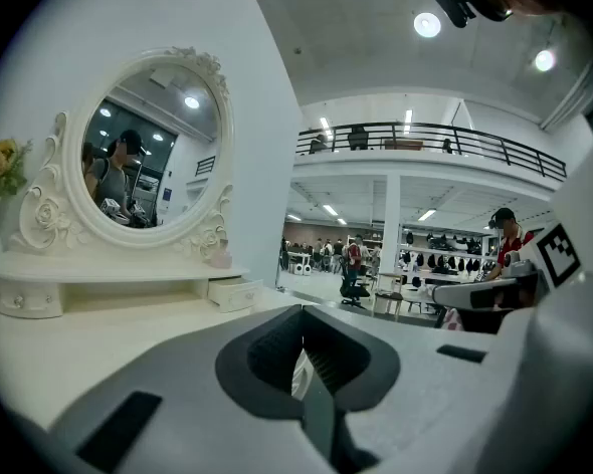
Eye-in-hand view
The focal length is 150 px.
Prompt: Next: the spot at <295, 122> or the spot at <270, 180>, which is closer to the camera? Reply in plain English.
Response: the spot at <270, 180>

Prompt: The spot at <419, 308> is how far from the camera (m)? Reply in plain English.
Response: It's about 2.64 metres away.

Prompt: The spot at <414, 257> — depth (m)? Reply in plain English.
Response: 2.43 metres or so.

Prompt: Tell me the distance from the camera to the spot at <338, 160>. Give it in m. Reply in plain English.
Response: Depth: 2.66 metres.

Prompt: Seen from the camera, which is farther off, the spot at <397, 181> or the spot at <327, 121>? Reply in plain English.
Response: The more distant is the spot at <327, 121>.

